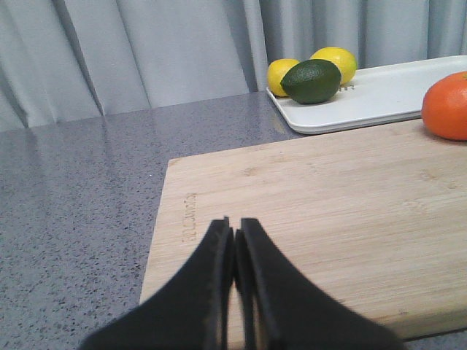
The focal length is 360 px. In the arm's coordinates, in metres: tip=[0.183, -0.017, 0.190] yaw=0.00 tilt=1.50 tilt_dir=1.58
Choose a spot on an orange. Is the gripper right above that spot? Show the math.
Orange: at (445, 100)
Spot straight below the gripper: below the picture
Gap right in the picture ≈ 0.183 m
Gap up in the picture ≈ 0.212 m
Picture right, in the arm's axes = (cos(yaw), sin(yaw)) = (cos(0.00), sin(0.00)) = (1.000, 0.000)
Picture up, in the arm's axes = (-sin(yaw), cos(yaw)) = (0.000, 1.000)
Move = gap right × picture right + gap up × picture up = 0.183 × (1.000, 0.000) + 0.212 × (0.000, 1.000) = (0.183, 0.212) m
New position = tip + move = (0.183, -0.017) + (0.183, 0.212) = (0.366, 0.195) m
Distance to move = √(0.183² + 0.212²) = 0.280 m
Lined up (within 0.02 m)? 0.280 ≥ 0.02, so no
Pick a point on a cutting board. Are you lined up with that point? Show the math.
Cutting board: at (362, 205)
Spot straight below the gripper: below the picture
Gap right in the picture ≈ 0.086 m
Gap up in the picture ≈ 0.120 m
Picture right, in the arm's axes = (cos(yaw), sin(yaw)) = (cos(0.00), sin(0.00)) = (1.000, 0.000)
Picture up, in the arm's axes = (-sin(yaw), cos(yaw)) = (0.000, 1.000)
Move = gap right × picture right + gap up × picture up = 0.086 × (1.000, 0.000) + 0.120 × (0.000, 1.000) = (0.086, 0.120) m
New position = tip + move = (0.183, -0.017) + (0.086, 0.120) = (0.269, 0.103) m
Distance to move = √(0.086² + 0.120²) = 0.148 m
Lined up (within 0.02 m)? 0.148 ≥ 0.02, so no
